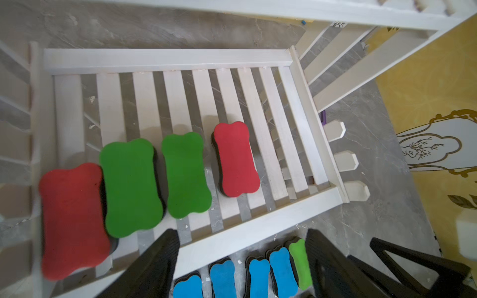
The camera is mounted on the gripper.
[request] Is the green end eraser seen at (189, 198) left or right of the robot hand?
[reply] left
[request] You're looking through the wrist camera. How would you move to aim straight at the red eraser seen at (77, 240)?
[reply] 11.3 centimetres to the left, 1.9 centimetres down
[request] Does the TCP fall short of the green end eraser seen at (189, 198) after 7 centimetres along its heading?
[reply] no
[request] From the tips of the fingers, how far forward along the approach axis is the red eraser seen at (77, 240)?
[reply] about 1.2 centimetres
